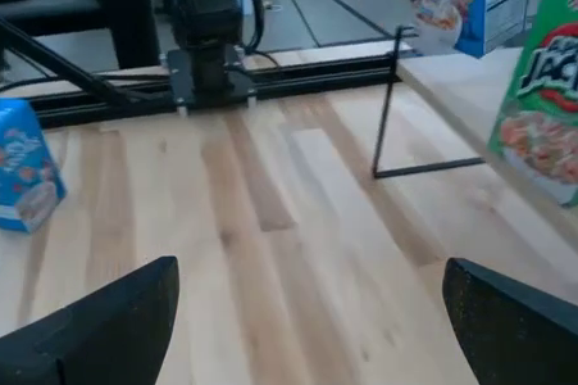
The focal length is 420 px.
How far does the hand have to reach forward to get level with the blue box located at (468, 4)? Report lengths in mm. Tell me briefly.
Around 222 mm forward.

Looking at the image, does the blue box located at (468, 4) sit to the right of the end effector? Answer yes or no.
Yes

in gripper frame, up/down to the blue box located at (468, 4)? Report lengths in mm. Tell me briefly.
Estimate: 86 mm up.

